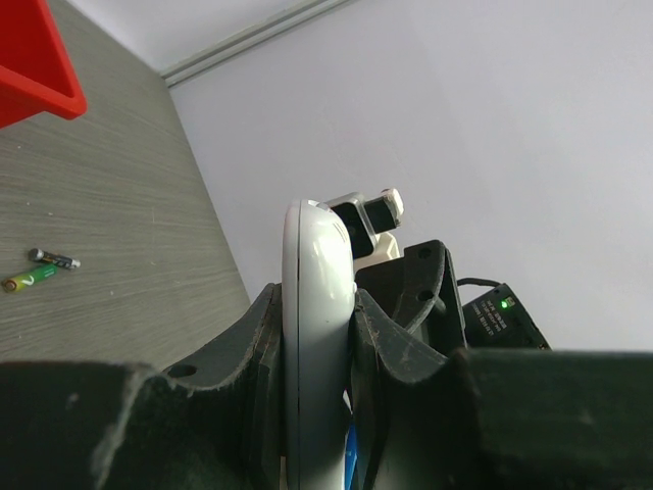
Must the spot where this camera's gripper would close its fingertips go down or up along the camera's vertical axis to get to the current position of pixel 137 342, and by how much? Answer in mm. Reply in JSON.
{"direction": "down", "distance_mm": 77}

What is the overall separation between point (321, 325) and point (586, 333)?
788mm

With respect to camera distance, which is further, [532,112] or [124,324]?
[532,112]

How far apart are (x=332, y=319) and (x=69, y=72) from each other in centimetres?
35.2

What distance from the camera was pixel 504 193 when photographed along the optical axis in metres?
0.743

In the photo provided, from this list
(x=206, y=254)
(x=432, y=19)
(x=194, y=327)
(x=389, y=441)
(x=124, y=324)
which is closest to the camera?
(x=389, y=441)

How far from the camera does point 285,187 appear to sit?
0.793 m

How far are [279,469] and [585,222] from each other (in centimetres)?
79.2

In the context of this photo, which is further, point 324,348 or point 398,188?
point 398,188

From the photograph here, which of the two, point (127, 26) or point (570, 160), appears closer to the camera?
point (127, 26)

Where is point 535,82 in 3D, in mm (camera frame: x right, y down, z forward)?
(389, -309, 743)

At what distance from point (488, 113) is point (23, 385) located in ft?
2.732

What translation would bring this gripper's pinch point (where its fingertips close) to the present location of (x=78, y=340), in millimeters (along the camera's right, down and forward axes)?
(-203, 59, 178)

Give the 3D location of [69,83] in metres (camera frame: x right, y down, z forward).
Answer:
(-0.210, -0.133, 0.322)

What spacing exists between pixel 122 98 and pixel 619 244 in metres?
0.866

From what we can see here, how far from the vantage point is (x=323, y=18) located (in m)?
0.796

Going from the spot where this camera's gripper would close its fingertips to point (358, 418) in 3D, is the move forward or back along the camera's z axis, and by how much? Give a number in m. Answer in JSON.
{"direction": "back", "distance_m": 0.045}

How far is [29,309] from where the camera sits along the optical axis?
0.295 metres

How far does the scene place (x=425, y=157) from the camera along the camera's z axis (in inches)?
30.04

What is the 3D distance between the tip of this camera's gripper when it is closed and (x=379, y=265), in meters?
0.109

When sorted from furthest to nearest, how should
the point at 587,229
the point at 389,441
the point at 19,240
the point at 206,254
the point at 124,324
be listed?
the point at 587,229 > the point at 206,254 > the point at 124,324 > the point at 19,240 > the point at 389,441

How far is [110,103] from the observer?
0.543m

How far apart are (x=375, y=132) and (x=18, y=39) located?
1.874 ft

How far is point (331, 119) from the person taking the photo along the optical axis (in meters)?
0.787

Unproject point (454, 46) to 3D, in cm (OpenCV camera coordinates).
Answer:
(24.4, -38.6, 76.3)

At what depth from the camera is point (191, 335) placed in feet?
1.654

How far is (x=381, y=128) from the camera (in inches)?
30.52
